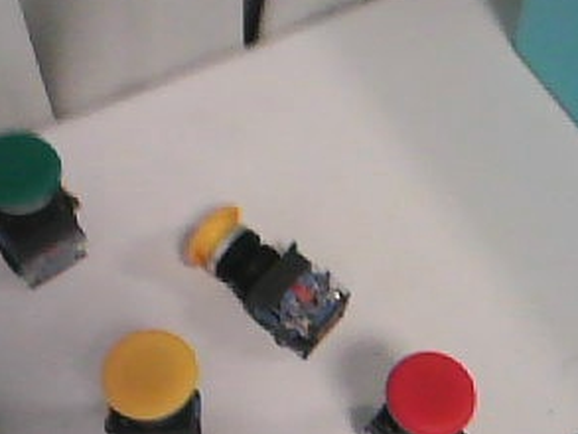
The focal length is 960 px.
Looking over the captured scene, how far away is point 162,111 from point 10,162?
0.127 metres

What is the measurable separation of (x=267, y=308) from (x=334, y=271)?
5.7cm

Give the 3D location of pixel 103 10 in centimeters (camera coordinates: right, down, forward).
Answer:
(-8.9, -10.0, 49.2)

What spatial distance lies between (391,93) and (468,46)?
0.062 meters

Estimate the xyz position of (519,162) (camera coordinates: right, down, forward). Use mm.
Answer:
(131, -31, 543)

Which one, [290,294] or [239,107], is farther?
[239,107]

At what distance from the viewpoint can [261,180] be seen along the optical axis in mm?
532

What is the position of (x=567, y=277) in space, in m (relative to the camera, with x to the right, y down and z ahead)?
(0.149, 0.032, 0.506)

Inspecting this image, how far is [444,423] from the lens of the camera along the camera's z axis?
0.384m

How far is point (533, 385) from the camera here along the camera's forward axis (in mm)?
474

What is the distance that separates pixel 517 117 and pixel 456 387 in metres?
0.222

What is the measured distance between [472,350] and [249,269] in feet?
0.395

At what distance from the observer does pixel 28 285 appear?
19.37 inches

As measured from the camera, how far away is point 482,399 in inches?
18.48

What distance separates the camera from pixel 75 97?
1.794 ft

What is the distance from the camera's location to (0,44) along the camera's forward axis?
1.553ft

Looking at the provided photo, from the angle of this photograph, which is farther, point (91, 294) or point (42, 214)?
point (91, 294)

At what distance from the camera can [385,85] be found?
1.866ft

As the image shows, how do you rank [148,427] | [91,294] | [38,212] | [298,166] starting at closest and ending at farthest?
1. [148,427]
2. [38,212]
3. [91,294]
4. [298,166]

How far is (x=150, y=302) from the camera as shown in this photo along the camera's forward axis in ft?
1.612

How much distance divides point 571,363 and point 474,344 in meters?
0.051

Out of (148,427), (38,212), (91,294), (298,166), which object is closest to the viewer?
(148,427)

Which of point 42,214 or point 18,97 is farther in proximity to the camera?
point 18,97
